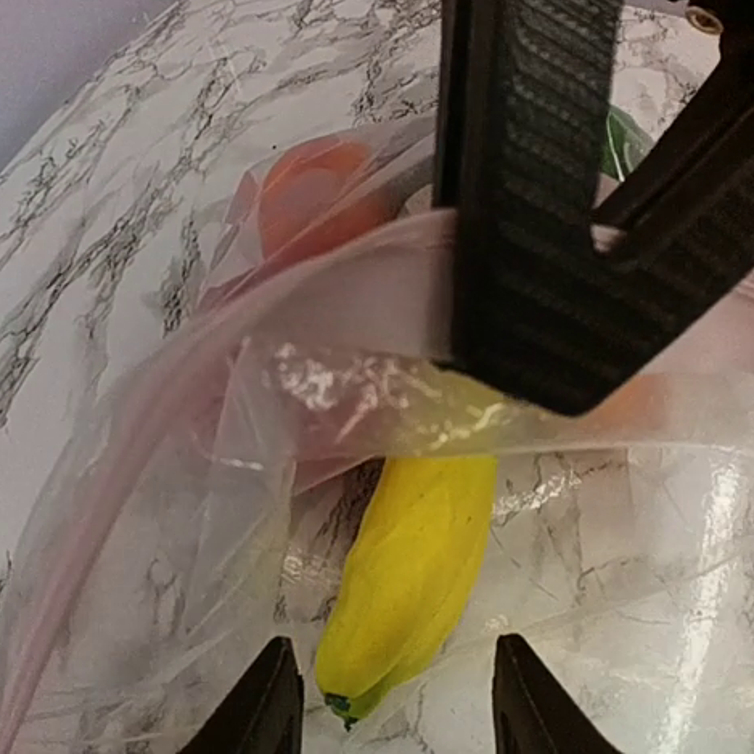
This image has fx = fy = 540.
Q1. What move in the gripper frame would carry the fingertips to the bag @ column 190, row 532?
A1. 9.0 cm to the left; 6.8 cm down; 11.2 cm forward

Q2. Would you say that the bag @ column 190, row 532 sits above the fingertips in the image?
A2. yes

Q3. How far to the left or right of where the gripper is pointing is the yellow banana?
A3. 0.6 cm to the right

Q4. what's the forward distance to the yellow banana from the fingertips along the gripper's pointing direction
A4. ~4.7 cm

